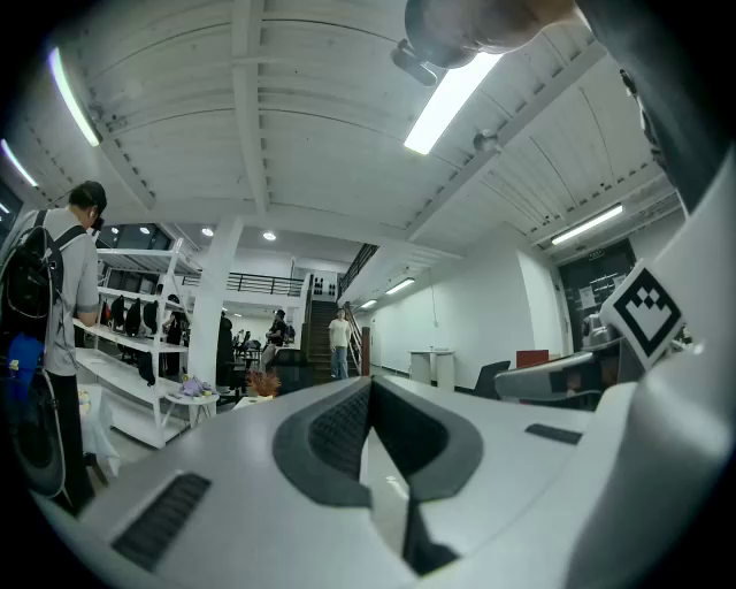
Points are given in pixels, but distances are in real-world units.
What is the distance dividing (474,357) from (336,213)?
290.4cm

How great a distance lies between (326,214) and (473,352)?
9.618 ft

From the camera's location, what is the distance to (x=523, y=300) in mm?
1784

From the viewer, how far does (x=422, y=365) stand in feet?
9.758

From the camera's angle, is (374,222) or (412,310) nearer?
(374,222)

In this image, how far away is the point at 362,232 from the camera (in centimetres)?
211.5

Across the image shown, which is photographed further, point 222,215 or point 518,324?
point 518,324

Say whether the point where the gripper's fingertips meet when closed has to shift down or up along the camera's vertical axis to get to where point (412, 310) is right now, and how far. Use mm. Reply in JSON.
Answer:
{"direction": "down", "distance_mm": 339}

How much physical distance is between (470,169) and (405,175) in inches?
24.57

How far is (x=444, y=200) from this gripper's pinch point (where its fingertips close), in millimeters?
1977

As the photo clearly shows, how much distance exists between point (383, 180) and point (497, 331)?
2.433 m

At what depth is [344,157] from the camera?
131.4 cm

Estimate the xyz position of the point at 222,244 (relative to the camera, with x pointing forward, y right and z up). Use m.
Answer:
(1.495, -1.576, 0.532)

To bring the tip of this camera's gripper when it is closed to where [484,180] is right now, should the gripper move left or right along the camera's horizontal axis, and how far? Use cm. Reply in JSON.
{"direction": "right", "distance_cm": 118.7}

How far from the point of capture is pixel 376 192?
5.690 feet

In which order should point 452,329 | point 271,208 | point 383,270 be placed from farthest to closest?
1. point 383,270
2. point 452,329
3. point 271,208

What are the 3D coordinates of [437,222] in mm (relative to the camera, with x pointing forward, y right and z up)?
(2169, 921, 971)

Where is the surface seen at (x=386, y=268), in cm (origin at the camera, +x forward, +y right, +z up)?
(351.1, 35.5, 52.1)

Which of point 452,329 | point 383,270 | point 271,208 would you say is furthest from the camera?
point 383,270

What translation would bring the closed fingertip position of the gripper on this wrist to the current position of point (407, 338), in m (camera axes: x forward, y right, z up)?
(4.085, 0.940, -1.068)

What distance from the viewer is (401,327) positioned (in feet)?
14.784

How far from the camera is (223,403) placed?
1.411 m

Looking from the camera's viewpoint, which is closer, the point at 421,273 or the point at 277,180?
the point at 277,180

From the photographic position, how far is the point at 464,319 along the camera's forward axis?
269.1 centimetres

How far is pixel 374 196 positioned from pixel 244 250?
22.986 feet

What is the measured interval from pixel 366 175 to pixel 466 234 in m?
1.752

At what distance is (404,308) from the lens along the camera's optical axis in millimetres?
4472
